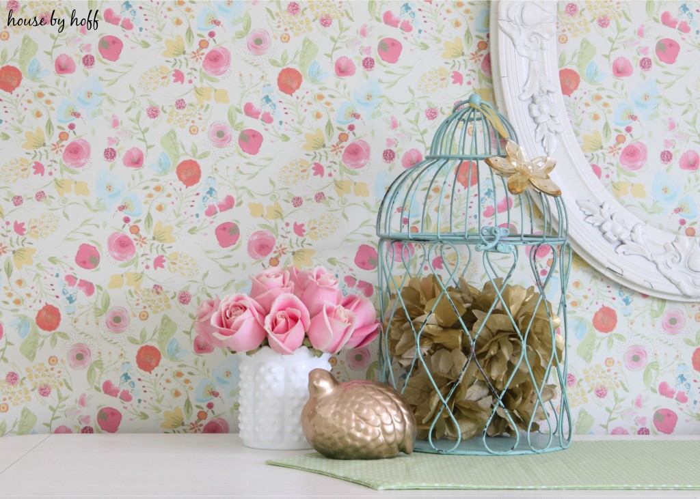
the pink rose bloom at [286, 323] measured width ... 0.041 m.
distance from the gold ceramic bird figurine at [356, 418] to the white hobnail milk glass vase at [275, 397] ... 0.098 m.
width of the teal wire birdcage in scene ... 0.180 m.
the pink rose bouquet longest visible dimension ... 0.169 m.
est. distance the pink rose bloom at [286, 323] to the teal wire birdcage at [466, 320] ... 0.179 m.
